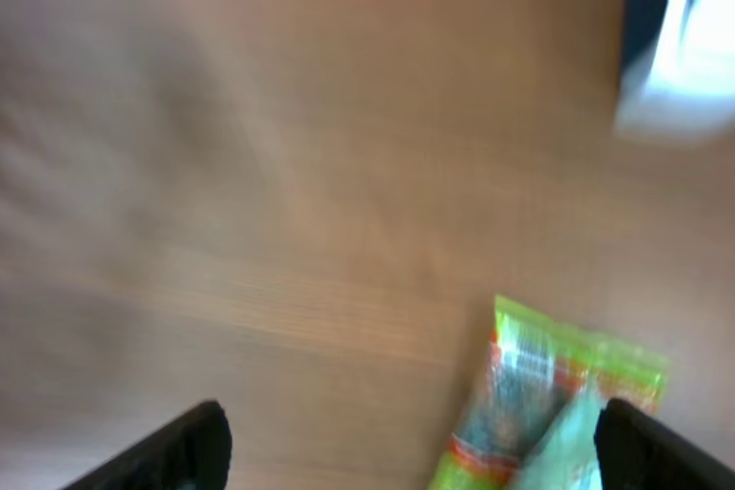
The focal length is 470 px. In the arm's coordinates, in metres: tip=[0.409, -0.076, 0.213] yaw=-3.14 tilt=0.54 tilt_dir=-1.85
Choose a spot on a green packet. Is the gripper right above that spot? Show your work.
Green packet: pixel (551, 358)
Going straight down, the gripper lands at: (360, 329)
Gap right in the image ~ 0.131 m
Gap up in the image ~ -0.020 m
Image right, in the arm's axes = (cos(yaw), sin(yaw)) = (cos(-3.14), sin(-3.14)) = (-1.000, -0.002)
Image up, in the arm's axes = (-sin(yaw), cos(yaw)) = (0.002, -1.000)
Move = gap right * image right + gap up * image up = 0.131 * (-1.000, -0.002) + (-0.020) * (0.002, -1.000) = (-0.131, 0.020) m
Goal = tip + move = (0.409, -0.076) + (-0.131, 0.020) = (0.278, -0.056) m
Length of the move = sqrt((-0.131)**2 + 0.020**2) = 0.133 m
Lined up (within 0.02 m)? 0.133 >= 0.02, so no
